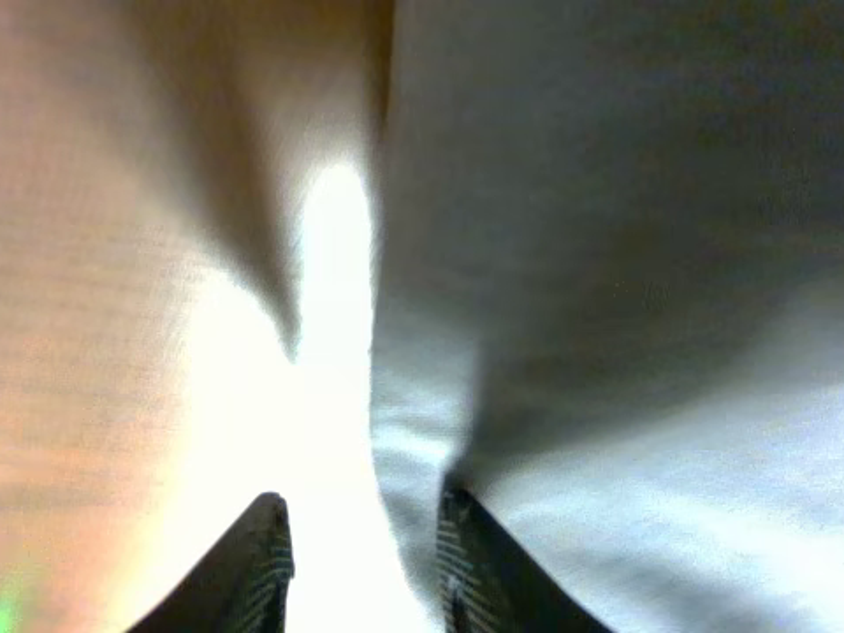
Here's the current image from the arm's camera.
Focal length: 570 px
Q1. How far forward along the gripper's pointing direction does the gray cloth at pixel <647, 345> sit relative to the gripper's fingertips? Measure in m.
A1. about 0.017 meters

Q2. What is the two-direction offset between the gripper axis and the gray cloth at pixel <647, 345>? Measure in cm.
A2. right 5.0 centimeters and up 2.4 centimeters

